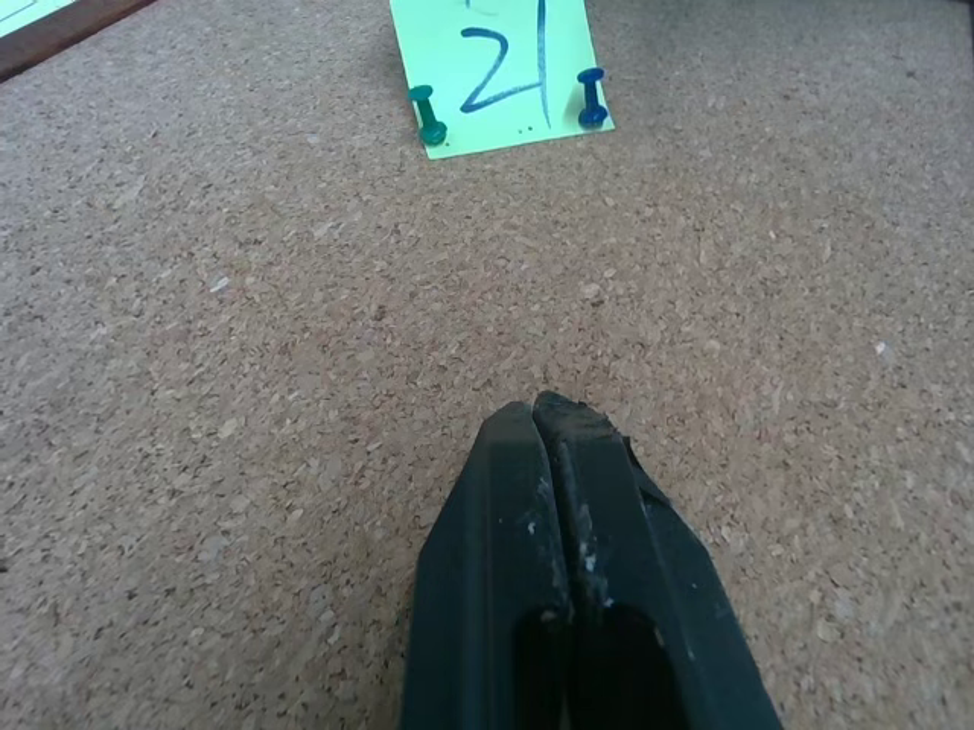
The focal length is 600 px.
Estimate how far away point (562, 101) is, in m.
0.170
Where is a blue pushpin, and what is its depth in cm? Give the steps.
Pixel: (591, 96)
Edge pixels: (591, 69), (593, 128)
Apparent size = sqrt((593 - 591)**2 + (128 - 69)**2) = 59 px
Physical size ~ 1.5 cm
Distance = focal length * physical size / apparent size = 600 * 1.5 / 59 = 15.3 cm
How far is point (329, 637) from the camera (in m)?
0.087
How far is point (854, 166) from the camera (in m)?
0.155
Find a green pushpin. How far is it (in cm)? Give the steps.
Pixel: (428, 117)
Edge pixels: (420, 85), (436, 145)
Apparent size = sqrt((436 - 420)**2 + (145 - 85)**2) = 62 px
Physical size ~ 1.5 cm
Distance = focal length * physical size / apparent size = 600 * 1.5 / 62 = 14.5 cm
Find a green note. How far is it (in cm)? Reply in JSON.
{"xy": [496, 69], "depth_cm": 17.5}
